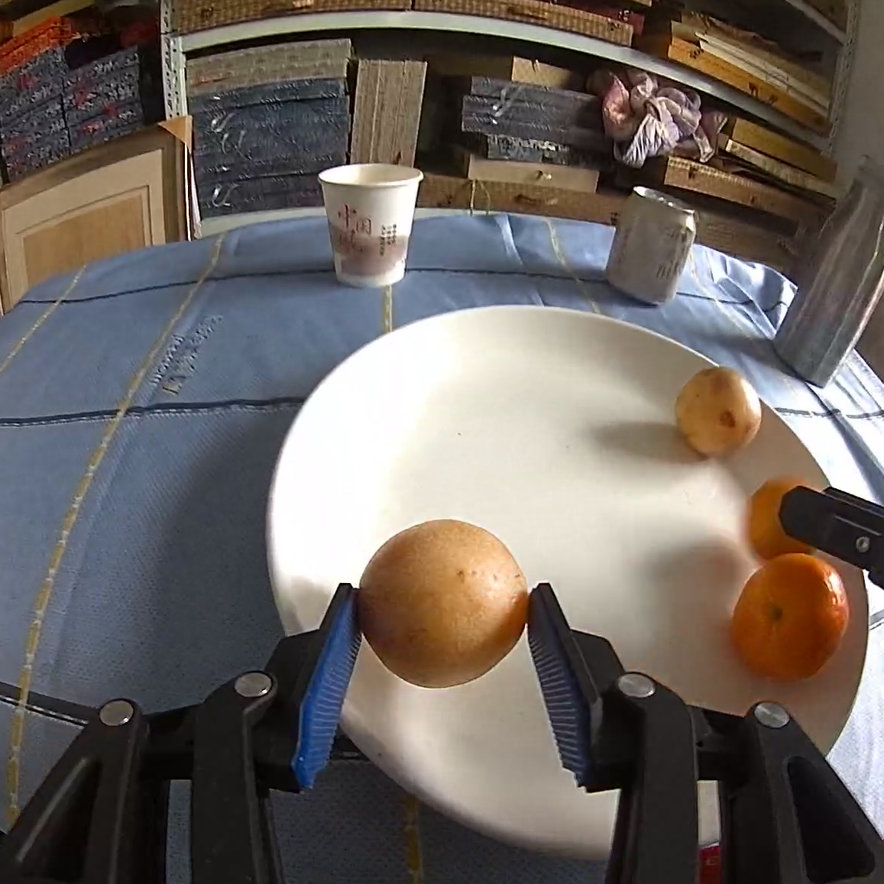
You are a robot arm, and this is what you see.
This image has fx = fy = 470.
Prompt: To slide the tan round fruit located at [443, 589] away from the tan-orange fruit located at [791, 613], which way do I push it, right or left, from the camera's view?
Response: left

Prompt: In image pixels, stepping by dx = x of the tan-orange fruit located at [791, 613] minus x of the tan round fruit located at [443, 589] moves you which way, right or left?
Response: right

